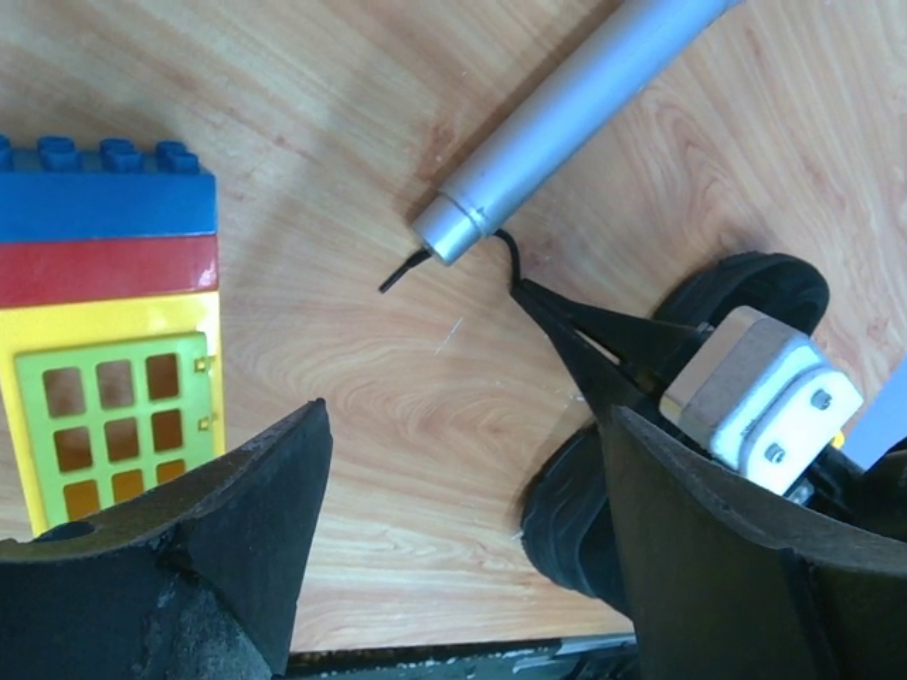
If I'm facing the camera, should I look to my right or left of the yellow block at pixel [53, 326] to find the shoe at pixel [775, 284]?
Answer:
Left
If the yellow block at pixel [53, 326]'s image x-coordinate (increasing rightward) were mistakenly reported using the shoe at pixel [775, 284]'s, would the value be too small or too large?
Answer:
Too large
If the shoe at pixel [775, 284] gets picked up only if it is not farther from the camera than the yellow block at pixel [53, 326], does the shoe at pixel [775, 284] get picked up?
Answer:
No
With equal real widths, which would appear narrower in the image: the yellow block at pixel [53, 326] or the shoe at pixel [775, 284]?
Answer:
The shoe
